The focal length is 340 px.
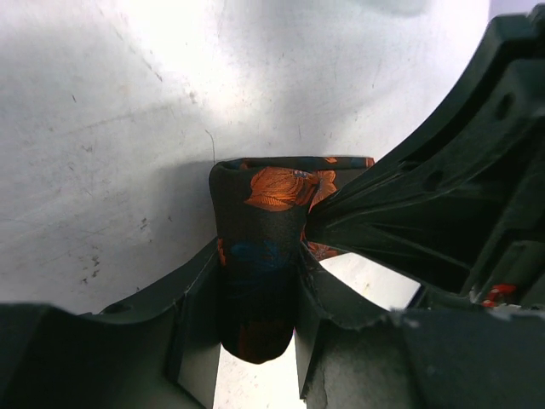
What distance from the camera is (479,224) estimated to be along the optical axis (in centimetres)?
13.3

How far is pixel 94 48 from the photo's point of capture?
0.114 meters

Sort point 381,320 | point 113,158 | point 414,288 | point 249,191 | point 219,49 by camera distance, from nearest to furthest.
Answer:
point 381,320 → point 249,191 → point 113,158 → point 219,49 → point 414,288

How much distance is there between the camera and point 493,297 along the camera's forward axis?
0.448 ft

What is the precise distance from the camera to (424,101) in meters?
0.359

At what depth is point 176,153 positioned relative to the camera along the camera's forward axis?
0.145 m

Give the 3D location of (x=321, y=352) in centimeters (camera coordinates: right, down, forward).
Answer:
(1.1, 3.0, 6.9)

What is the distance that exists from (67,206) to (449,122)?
142mm

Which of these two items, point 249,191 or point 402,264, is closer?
point 249,191

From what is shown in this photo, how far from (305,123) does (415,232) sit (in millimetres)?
98

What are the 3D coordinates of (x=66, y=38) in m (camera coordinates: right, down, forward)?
(-0.066, -0.055, 0.107)

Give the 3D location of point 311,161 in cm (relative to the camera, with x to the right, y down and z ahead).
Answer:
(2.4, -2.8, 19.9)

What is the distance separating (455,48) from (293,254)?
1.390 ft

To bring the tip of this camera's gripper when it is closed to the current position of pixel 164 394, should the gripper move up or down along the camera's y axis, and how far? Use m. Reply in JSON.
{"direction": "down", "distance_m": 0.023}

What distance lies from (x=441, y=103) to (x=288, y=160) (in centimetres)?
8.3

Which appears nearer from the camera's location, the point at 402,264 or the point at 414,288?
the point at 402,264

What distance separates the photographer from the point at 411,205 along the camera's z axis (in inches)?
5.38

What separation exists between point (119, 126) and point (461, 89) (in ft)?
0.419

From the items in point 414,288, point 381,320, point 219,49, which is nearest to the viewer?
point 381,320

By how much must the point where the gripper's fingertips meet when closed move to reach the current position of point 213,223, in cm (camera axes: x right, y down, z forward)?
(-2.4, -0.9, 1.8)

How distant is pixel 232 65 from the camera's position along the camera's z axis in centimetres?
15.9

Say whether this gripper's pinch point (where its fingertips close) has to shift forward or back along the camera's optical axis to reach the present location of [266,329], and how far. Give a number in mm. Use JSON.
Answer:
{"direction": "back", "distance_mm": 37}

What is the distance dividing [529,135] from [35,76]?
5.79 inches

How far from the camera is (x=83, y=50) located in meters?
0.112

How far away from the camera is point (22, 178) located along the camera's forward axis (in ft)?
0.344

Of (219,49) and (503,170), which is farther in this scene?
(219,49)

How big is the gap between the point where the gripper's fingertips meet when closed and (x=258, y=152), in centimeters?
5.8
